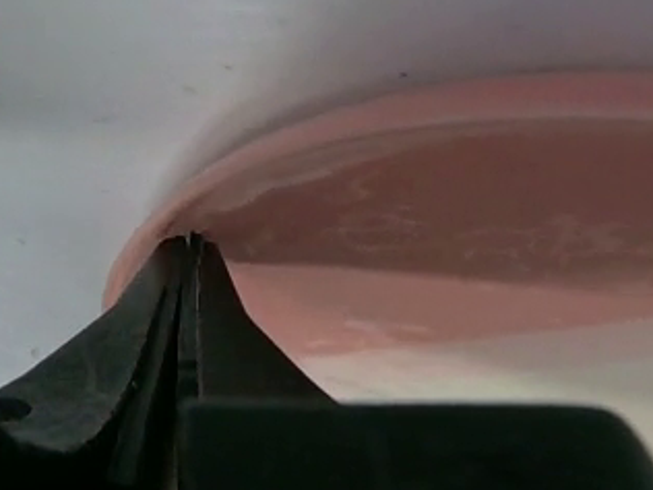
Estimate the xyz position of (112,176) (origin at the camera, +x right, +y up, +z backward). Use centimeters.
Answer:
(-4.2, 1.3, -15.5)

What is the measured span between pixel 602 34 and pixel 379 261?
0.196 feet

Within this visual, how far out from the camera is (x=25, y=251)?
0.19 meters

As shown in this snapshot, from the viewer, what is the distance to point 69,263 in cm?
18.8

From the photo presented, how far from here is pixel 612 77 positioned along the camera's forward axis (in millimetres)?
108

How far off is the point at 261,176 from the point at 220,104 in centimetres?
1.4

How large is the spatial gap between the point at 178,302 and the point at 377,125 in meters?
0.04

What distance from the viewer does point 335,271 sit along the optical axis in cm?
15.5

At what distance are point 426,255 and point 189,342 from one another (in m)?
0.06

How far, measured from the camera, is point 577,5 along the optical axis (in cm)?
10.1

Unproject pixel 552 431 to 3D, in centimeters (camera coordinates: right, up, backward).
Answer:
(0.9, -0.7, -3.5)

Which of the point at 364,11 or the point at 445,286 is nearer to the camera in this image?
the point at 364,11

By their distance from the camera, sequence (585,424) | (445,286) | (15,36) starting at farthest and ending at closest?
(445,286) → (15,36) → (585,424)

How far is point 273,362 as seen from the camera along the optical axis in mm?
90

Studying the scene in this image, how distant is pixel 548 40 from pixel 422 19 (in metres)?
0.02

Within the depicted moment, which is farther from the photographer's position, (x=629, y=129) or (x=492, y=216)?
(x=492, y=216)

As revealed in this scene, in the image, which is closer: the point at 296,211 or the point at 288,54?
the point at 288,54

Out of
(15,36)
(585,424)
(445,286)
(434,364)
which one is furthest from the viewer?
(434,364)

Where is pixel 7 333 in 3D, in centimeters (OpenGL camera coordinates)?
(-9.4, -2.6, -23.2)

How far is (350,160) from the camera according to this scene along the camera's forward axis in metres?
0.13

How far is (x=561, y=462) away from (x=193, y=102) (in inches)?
4.21

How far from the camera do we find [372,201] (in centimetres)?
13.6

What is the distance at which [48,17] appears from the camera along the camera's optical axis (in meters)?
0.12
